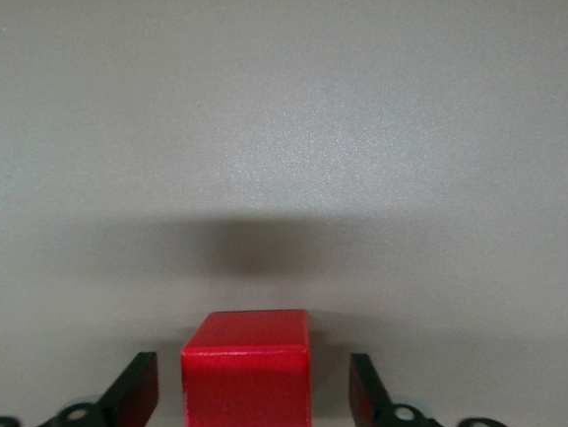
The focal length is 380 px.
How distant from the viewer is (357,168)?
7.33 inches

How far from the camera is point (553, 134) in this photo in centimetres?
18.5

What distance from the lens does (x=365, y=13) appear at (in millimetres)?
183

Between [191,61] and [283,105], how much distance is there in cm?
4.9

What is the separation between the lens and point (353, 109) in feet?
0.607

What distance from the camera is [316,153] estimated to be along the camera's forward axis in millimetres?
186

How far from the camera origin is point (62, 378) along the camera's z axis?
192mm

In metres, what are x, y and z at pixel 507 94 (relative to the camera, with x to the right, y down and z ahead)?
(0.107, -0.057, 0.184)

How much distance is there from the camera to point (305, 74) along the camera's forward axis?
18.5 centimetres

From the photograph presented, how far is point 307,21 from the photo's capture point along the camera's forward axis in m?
0.184

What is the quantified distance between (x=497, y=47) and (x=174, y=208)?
17.3cm

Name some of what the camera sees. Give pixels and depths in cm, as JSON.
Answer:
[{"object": "red block", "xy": [245, 394], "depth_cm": 14.2}]

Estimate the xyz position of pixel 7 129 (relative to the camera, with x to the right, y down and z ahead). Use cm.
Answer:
(-13.8, -4.2, 18.8)

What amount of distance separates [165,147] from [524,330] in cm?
19.9

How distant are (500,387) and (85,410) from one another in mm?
188
